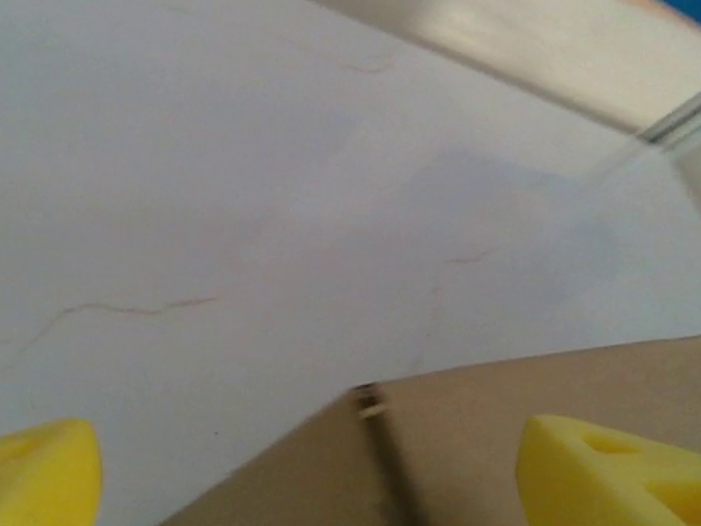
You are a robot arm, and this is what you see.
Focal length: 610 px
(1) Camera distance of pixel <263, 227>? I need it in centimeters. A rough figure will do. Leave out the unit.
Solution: 33
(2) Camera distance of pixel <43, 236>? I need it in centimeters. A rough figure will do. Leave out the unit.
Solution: 25
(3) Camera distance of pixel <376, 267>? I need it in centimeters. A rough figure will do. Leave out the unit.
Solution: 36
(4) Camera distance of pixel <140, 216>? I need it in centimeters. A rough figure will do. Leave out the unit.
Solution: 28
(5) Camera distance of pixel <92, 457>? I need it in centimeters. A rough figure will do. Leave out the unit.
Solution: 9
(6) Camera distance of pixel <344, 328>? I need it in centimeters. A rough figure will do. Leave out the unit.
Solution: 33
